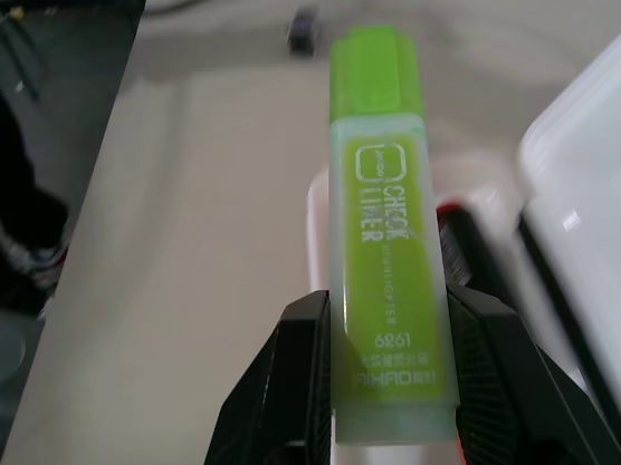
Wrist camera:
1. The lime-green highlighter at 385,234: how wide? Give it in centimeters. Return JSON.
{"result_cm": 2.4}
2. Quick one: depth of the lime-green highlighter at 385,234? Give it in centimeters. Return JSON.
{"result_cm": 9.5}
